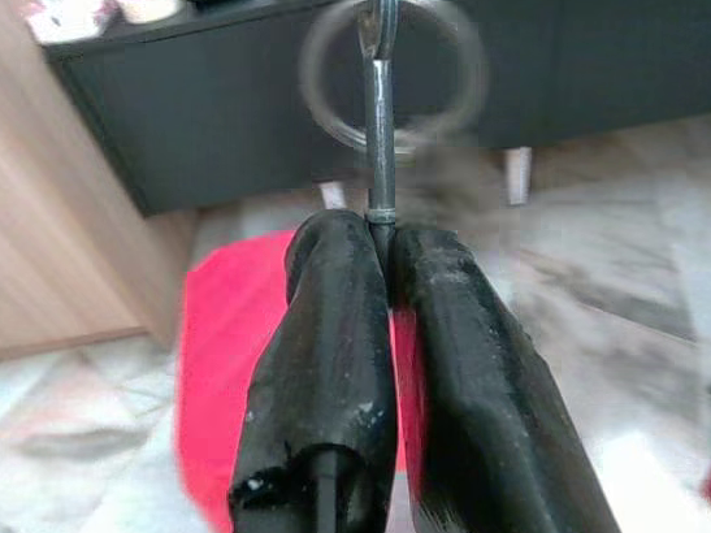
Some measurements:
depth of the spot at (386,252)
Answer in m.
0.096 m.
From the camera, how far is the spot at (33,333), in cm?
98.4 cm.
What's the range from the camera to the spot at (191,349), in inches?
19.2 in.
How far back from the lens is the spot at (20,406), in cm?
102.4 cm.
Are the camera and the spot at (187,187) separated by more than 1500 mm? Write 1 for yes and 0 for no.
0
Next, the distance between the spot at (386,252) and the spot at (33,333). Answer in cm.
109.1 cm.
